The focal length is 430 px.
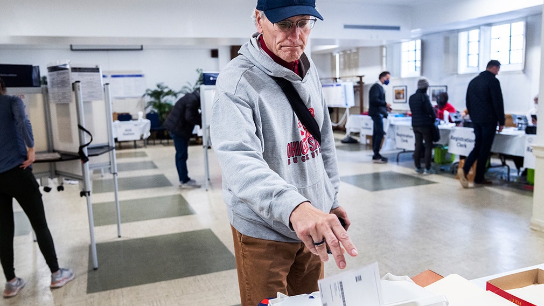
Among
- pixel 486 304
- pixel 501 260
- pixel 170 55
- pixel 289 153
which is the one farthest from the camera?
pixel 170 55

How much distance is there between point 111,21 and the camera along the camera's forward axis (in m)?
7.29

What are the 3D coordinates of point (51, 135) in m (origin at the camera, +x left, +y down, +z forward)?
(1.95, -0.16, 3.88)

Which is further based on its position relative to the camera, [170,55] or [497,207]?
[170,55]

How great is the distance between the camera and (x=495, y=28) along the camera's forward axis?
28.3 ft

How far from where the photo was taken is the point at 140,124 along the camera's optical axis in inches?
445

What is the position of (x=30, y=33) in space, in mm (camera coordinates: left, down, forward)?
(3832, -1895, 6911)

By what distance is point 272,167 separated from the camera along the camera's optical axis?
1329mm

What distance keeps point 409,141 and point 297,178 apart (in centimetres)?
694

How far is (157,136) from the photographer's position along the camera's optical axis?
13215mm

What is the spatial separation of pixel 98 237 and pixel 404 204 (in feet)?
11.6

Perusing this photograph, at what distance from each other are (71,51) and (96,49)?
27.6 inches

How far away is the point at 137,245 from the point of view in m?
4.22

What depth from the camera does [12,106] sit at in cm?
305

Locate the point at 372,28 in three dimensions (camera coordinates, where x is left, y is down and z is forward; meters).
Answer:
(-2.09, -2.57, 8.87)

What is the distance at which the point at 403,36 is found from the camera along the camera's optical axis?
9.24 meters

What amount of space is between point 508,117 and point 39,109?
737cm

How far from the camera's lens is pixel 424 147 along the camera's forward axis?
23.9 ft

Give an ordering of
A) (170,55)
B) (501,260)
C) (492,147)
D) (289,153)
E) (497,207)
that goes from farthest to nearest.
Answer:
(170,55)
(492,147)
(497,207)
(501,260)
(289,153)

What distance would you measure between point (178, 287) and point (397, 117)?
22.3ft

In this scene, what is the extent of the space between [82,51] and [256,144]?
43.9 ft

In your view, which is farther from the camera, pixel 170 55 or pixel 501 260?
pixel 170 55
